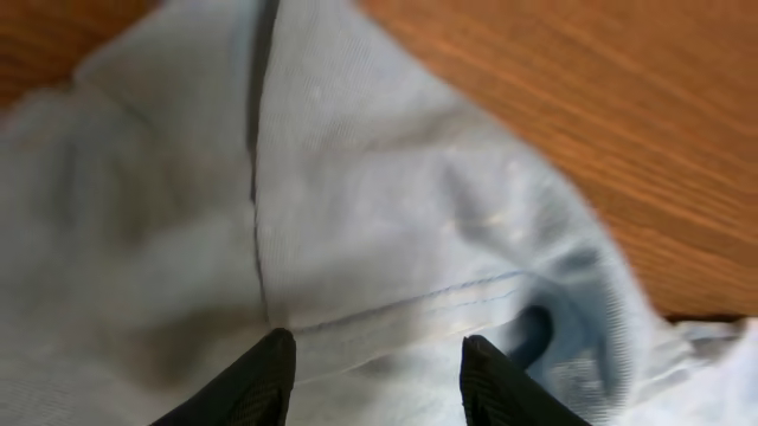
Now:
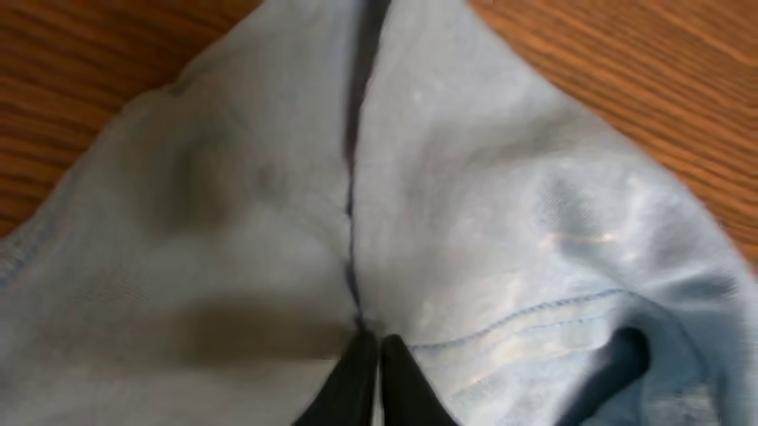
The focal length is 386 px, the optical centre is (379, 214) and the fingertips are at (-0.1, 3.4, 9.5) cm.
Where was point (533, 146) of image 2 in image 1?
[423, 136]
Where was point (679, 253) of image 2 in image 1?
[556, 230]
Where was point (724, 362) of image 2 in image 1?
[600, 326]
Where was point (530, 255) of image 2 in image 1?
[431, 240]
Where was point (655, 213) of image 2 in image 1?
[535, 195]
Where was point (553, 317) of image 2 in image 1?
[458, 299]
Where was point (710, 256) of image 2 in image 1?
[579, 230]
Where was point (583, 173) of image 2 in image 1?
[468, 160]
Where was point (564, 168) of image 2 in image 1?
[451, 156]
